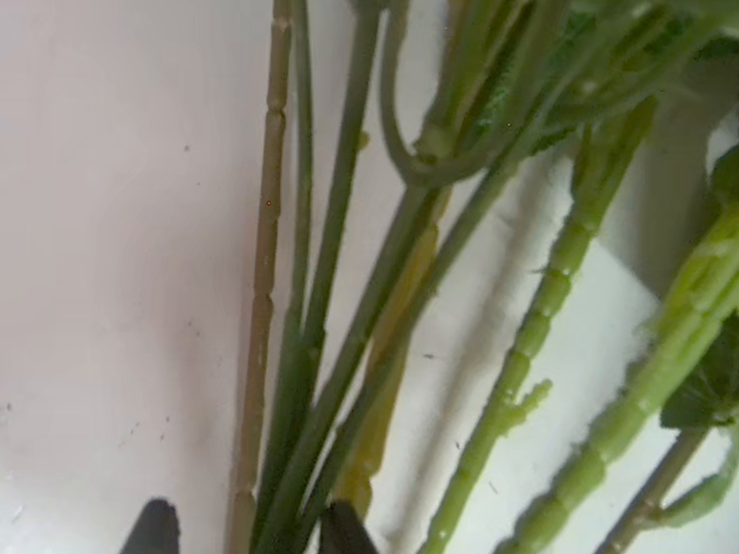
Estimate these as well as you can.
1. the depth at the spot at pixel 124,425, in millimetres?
126 mm
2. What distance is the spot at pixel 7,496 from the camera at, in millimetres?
118 mm
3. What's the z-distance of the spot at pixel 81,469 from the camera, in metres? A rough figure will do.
0.12 m
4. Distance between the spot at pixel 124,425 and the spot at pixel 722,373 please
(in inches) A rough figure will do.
5 in
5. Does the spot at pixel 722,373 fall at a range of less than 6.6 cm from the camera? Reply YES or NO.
NO
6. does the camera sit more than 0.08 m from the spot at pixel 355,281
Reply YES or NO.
YES
